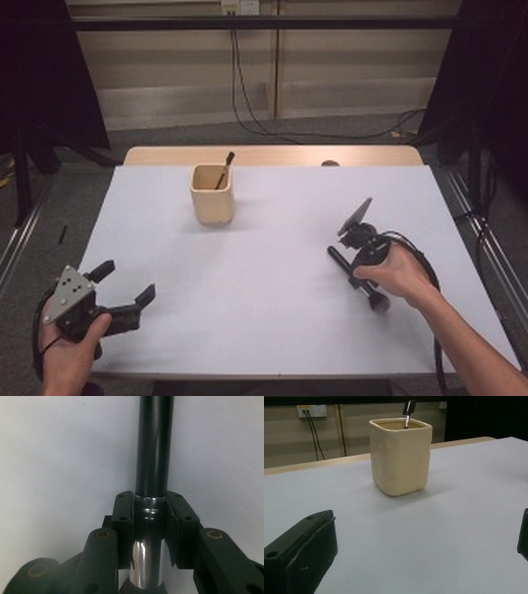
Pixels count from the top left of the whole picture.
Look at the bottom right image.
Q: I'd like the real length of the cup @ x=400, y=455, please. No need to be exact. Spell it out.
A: thirteen centimetres
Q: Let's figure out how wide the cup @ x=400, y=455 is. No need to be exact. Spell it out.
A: ten centimetres
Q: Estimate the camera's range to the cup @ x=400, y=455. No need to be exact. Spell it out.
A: twenty-eight centimetres
